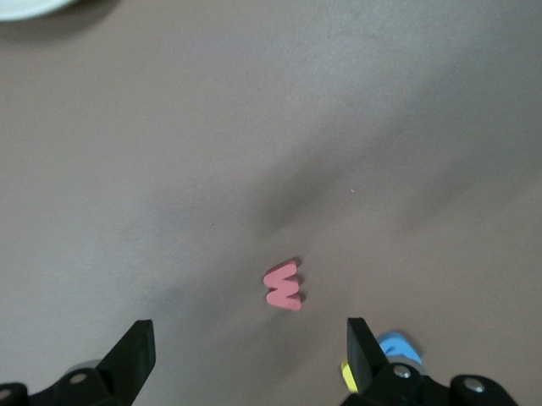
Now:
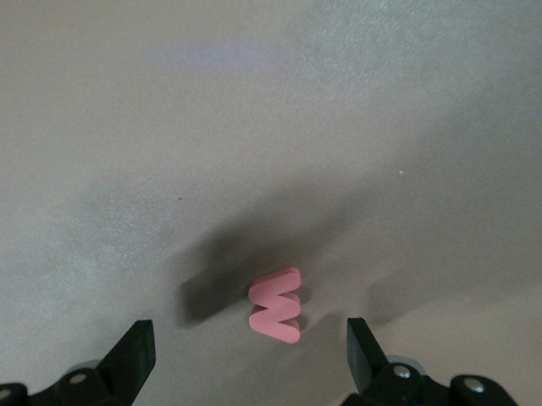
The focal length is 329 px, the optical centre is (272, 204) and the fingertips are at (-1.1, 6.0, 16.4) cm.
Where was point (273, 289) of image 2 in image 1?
[280, 275]
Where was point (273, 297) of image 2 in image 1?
[280, 280]
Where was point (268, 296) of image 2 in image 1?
[276, 280]
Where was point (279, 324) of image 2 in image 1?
[286, 298]
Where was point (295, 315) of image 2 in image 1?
[295, 292]
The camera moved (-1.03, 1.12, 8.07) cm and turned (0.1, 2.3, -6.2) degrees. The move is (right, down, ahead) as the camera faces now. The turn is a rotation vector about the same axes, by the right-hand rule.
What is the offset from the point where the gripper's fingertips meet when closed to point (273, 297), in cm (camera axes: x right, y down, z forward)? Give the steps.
In image 1: (280, 280)
Lens distortion: small
Corrected for the turn = (280, 280) rotated by (-0.1, -2.3, 6.2) degrees = (259, 280)
Shift in y = 280 - 297 = -17 px
Pixels from centre = 280 - 204 = 76 px
Depth = (focal length · move down - pixels from centre · move ahead) / shift = (329 · 1.12 - 76 · 8.07) / (-17) = (368.48 - 613.32) / (-17) = -244.84 / (-17) = 14.4 cm
Right of the camera = (x - centre x) · depth / focal length = (273 - 272) · 14.4 / 329 = 0.0 cm
Down from the camera = (y - centre y) · depth / focal length = (297 - 204) · 14.4 / 329 = 4.1 cm
From the fingertips = (right, down, depth) - fingertips = (0.0, 4.1, 14.4) - (-1.1, 6.0, 16.4) = (1.1, -1.9, -2.0) cm
Between the fingers? no
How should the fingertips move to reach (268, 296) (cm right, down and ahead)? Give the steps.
In image 1: (276, 280)
Lens distortion: small
Corrected for the turn = (276, 280) rotated by (-0.1, -2.3, 6.2) degrees = (255, 280)
Shift in y = 280 - 296 = -16 px
Pixels from centre = 280 - 204 = 76 px
Depth = (focal length · move down - pixels from centre · move ahead) / shift = (329 · 1.12 - 76 · 8.07) / (-16) = (368.48 - 613.32) / (-16) = -244.84 / (-16) = 15.3 cm
Right of the camera = (x - centre x) · depth / focal length = (268 - 272) · 15.3 / 329 = -0.2 cm
Down from the camera = (y - centre y) · depth / focal length = (296 - 204) · 15.3 / 329 = 4.3 cm
From the fingertips = (right, down, depth) - fingertips = (-0.2, 4.3, 15.3) - (-1.1, 6.0, 16.4) = (0.9, -1.7, -1.1) cm
Between the fingers? maybe
